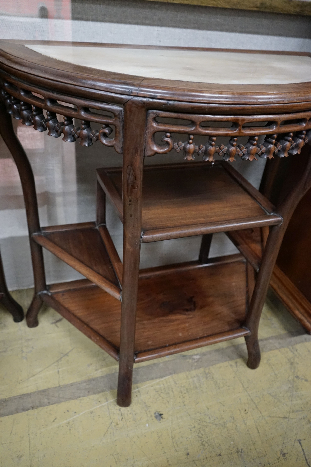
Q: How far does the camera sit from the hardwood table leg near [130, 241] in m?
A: approx. 1.19m
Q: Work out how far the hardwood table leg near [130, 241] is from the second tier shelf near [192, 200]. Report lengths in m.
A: approx. 0.25m
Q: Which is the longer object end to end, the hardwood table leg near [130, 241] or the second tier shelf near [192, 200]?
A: the hardwood table leg
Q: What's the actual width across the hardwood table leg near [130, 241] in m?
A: approx. 0.04m
